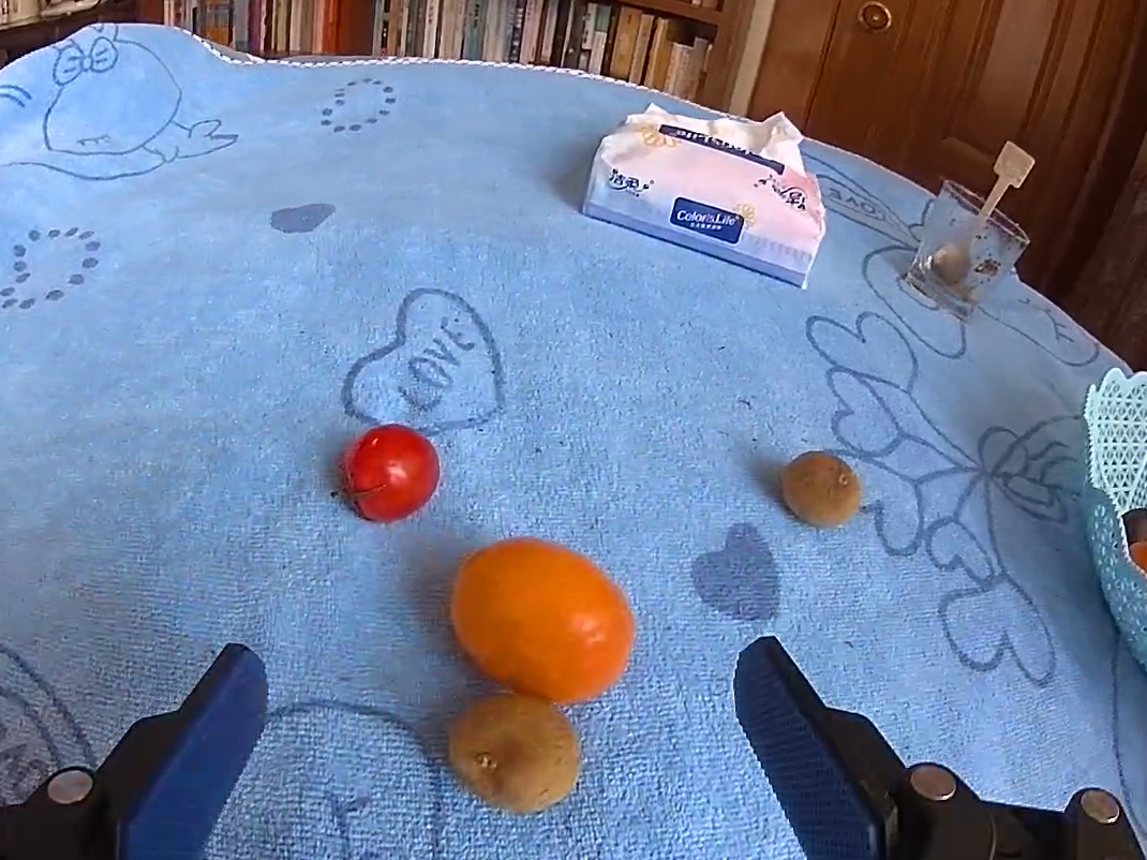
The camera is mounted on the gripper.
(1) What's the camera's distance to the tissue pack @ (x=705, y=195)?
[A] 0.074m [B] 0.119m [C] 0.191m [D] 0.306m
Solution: D
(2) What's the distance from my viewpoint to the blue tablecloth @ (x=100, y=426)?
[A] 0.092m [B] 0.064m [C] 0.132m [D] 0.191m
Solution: D
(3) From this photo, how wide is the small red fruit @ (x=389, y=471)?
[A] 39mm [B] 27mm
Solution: B
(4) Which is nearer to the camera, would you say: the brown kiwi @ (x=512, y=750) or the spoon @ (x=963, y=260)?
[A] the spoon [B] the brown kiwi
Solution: B
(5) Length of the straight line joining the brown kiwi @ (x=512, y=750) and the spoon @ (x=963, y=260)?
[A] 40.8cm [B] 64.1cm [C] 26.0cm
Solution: A
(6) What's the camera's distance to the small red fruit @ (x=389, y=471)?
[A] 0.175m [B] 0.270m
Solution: A
